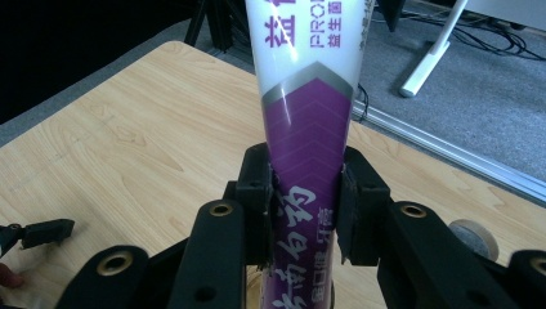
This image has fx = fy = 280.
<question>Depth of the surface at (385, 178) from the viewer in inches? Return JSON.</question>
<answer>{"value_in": 13.4}</answer>
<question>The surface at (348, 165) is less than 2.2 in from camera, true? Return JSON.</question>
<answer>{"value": false}</answer>
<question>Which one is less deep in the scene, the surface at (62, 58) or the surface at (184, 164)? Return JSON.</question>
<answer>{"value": "surface at (184, 164)"}</answer>
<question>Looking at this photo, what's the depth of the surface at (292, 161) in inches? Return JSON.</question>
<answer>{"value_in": 3.3}</answer>
